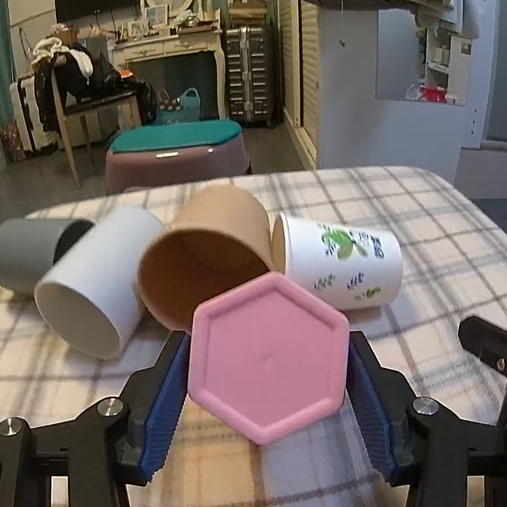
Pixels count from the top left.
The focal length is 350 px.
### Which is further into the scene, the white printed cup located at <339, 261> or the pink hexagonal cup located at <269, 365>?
white printed cup

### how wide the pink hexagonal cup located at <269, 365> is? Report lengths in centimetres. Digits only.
4.7

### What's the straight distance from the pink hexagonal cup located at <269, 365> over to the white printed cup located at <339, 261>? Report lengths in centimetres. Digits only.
12.4

